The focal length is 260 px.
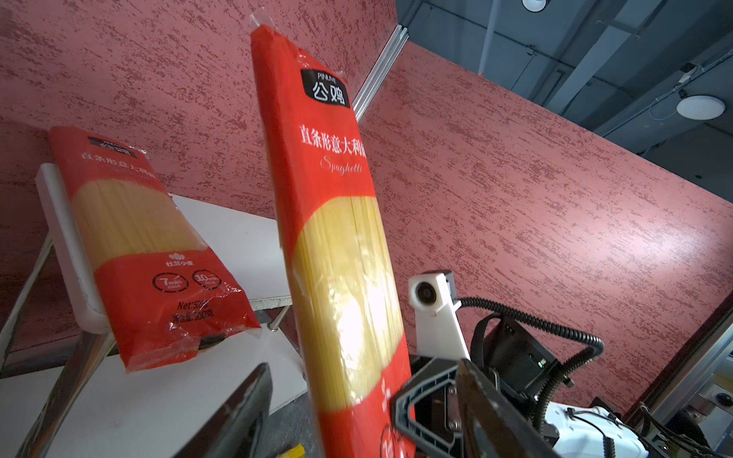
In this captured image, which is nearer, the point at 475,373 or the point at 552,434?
the point at 475,373

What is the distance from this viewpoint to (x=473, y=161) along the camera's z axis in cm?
73.8

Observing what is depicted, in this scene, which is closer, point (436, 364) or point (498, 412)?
point (498, 412)

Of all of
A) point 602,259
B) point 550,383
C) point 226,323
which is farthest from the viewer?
point 602,259

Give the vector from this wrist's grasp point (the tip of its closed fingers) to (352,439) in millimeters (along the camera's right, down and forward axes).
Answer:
(-5, 50, 37)

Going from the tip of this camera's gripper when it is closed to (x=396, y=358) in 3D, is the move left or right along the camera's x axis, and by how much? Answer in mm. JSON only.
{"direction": "right", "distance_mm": 23}

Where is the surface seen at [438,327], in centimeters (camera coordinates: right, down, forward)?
(7.2, 9.1, 24.9)

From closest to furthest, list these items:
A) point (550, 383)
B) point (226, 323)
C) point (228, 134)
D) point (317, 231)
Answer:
point (317, 231) < point (226, 323) < point (550, 383) < point (228, 134)

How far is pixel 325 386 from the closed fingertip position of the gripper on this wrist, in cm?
4.7

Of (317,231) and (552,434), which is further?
(552,434)

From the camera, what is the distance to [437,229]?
2.487 feet

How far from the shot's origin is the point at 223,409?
72mm

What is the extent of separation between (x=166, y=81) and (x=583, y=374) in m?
1.034

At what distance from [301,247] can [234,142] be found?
48.5cm

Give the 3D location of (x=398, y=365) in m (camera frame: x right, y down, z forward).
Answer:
(0.024, 0.089, 0.177)

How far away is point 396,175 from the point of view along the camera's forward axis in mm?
799

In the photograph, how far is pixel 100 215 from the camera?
20.0cm

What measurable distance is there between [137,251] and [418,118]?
2.489 feet

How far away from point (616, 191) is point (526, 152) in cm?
22.3

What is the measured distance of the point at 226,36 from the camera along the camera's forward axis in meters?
0.400

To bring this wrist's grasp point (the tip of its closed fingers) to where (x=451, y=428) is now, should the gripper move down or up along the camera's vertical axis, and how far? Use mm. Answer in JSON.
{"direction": "down", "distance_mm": 92}

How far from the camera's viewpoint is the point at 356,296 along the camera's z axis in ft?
0.492

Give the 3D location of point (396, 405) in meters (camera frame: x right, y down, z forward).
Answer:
(0.021, 0.106, 0.164)

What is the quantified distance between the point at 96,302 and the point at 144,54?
325 mm

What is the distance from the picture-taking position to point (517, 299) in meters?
0.693

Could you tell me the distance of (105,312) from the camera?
0.543 feet

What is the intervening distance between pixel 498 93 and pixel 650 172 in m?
0.405
